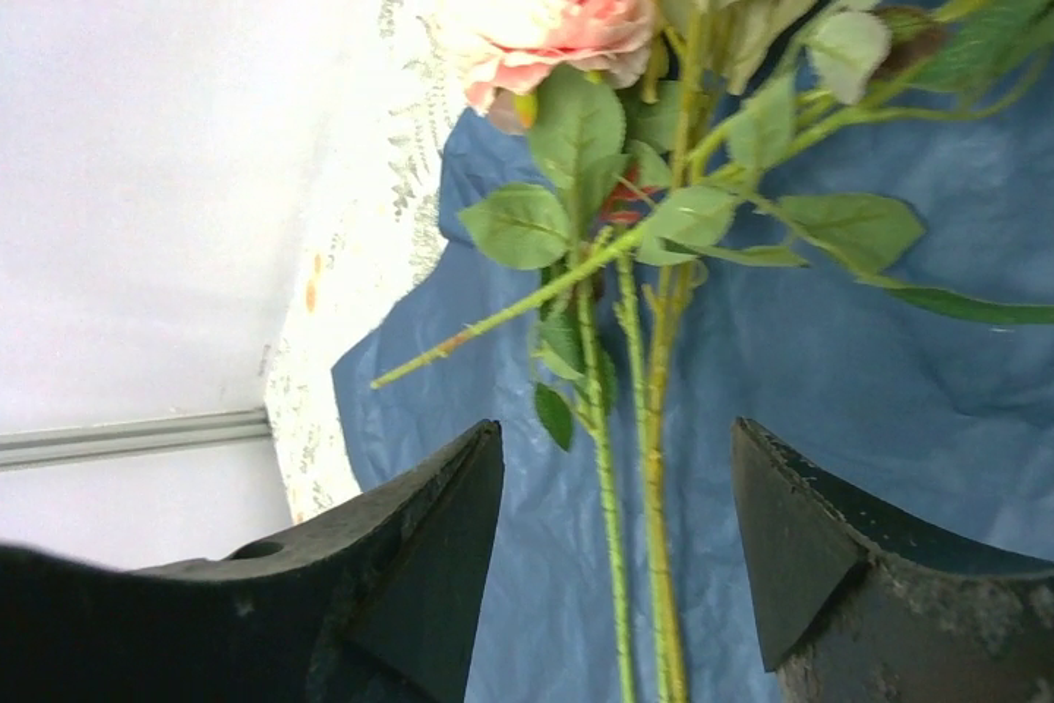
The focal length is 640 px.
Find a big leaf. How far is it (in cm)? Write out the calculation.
Pixel: (516, 223)
Endpoints: (482, 251), (560, 205)
Size in the image = √((560 − 482)² + (251 − 205)²) = 91 px
Actual size ≈ 3.4 cm
Depth = focal length × actual size ÷ size in the image = 640 × 3.4 ÷ 91 = 23.9 cm
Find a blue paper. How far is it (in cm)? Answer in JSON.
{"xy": [1041, 435], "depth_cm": 16.4}
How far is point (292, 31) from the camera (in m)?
0.479
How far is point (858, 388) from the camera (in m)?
0.200
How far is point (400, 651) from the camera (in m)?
0.081
